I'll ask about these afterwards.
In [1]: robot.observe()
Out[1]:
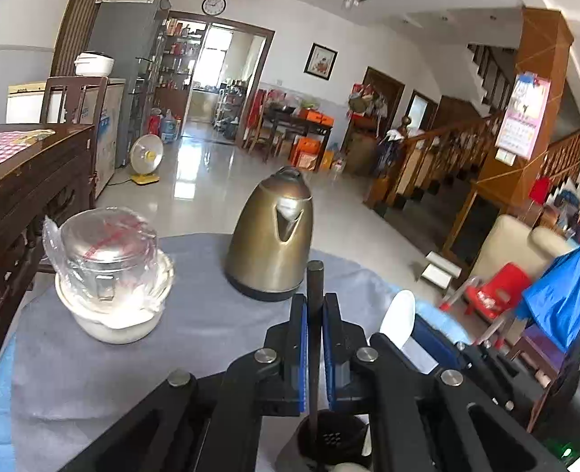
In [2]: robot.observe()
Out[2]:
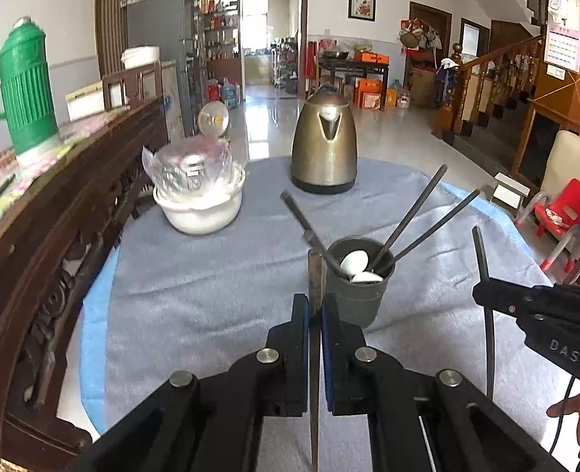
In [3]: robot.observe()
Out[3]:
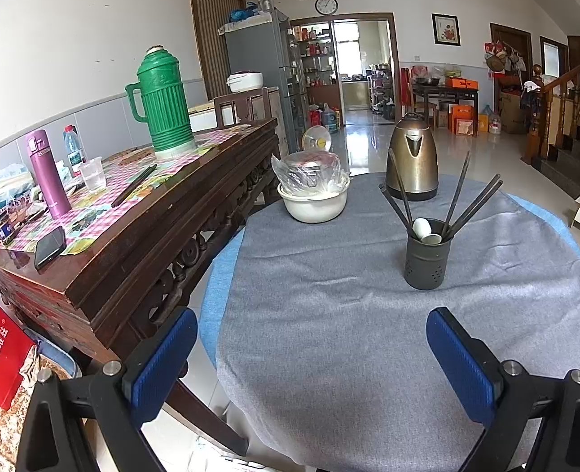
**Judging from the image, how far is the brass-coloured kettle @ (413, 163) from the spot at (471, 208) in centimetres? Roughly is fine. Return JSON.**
{"result_cm": 34}

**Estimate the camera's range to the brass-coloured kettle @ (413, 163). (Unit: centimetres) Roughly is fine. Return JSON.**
{"result_cm": 66}

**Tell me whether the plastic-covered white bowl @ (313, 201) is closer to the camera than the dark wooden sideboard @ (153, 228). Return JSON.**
{"result": false}

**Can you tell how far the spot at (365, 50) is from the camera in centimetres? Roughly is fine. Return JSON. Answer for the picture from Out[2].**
{"result_cm": 362}

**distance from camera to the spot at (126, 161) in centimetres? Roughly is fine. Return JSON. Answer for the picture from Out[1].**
{"result_cm": 240}

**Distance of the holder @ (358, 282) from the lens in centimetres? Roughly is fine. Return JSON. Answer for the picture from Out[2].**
{"result_cm": 29}

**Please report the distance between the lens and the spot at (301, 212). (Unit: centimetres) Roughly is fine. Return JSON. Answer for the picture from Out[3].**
{"result_cm": 67}

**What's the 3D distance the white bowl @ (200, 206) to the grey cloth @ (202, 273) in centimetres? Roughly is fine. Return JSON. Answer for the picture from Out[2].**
{"result_cm": 11}

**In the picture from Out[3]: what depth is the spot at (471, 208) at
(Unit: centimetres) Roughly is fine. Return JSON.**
{"result_cm": 36}

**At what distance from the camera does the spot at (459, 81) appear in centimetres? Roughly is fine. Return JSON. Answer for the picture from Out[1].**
{"result_cm": 383}

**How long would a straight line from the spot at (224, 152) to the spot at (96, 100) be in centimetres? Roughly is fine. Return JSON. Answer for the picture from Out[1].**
{"result_cm": 279}

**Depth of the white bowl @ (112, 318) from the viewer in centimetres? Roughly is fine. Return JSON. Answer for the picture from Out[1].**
{"result_cm": 28}

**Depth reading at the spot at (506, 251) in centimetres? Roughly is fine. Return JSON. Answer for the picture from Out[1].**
{"result_cm": 137}

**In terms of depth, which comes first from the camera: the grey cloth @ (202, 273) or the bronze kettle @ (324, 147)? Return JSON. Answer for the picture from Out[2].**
{"result": "grey cloth"}

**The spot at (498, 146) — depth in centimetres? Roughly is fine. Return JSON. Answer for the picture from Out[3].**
{"result_cm": 286}

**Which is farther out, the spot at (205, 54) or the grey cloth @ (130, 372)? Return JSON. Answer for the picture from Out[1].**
{"result": "spot at (205, 54)"}

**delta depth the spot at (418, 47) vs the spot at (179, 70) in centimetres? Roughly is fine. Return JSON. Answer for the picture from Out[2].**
{"result_cm": 146}

